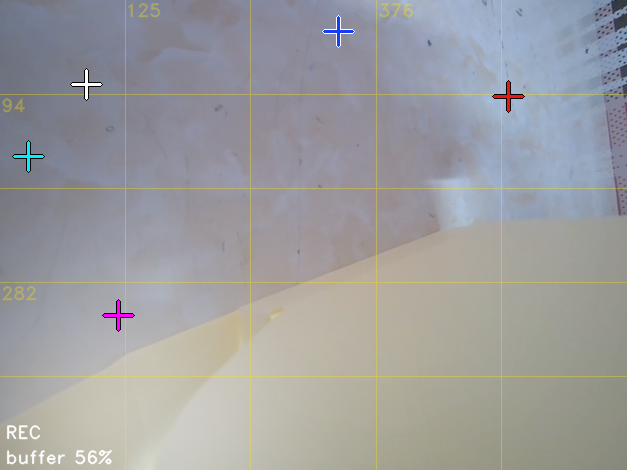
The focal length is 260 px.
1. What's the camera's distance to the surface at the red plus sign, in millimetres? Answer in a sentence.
From the look of it, the surface at the red plus sign is 261 millimetres from the camera.
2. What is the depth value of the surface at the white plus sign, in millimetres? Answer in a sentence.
The surface at the white plus sign lies at roughly 92 millimetres from the camera.
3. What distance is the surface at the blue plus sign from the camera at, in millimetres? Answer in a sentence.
From the look of it, the surface at the blue plus sign is 153 millimetres from the camera.
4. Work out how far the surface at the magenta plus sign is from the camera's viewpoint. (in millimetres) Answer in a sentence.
The camera sees the surface at the magenta plus sign at a depth of 93 millimetres.
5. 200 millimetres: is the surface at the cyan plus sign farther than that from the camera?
nope
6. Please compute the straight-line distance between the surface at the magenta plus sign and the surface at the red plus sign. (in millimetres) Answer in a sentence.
The surface at the red plus sign lies at a distance from the surface at the magenta plus sign of about 345 millimetres.
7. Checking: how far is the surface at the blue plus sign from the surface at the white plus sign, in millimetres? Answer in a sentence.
Going straight from the surface at the blue plus sign to the surface at the white plus sign covers 128 millimetres.
